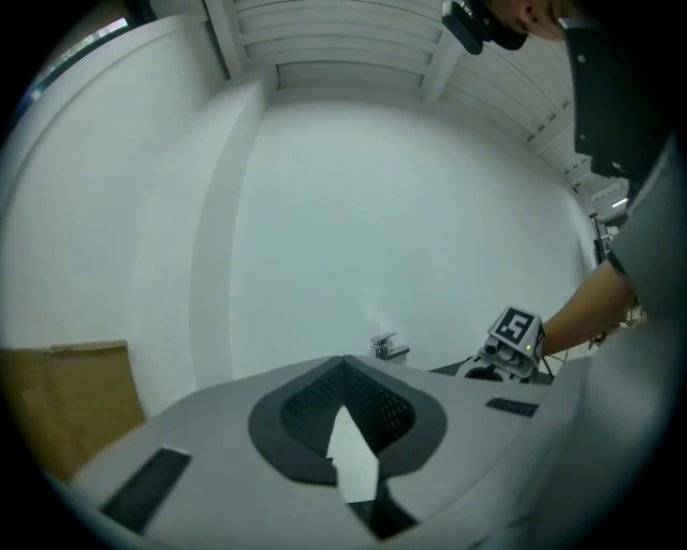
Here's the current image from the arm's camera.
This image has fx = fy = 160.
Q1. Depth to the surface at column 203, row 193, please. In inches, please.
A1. Approximately 17.3 in.

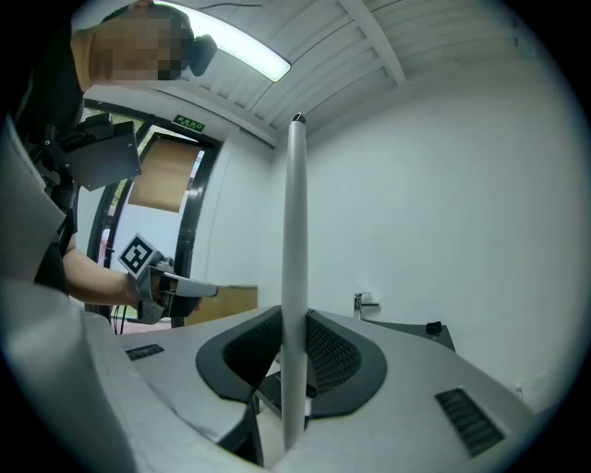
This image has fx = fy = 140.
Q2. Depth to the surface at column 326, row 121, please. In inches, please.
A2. Approximately 59.6 in.

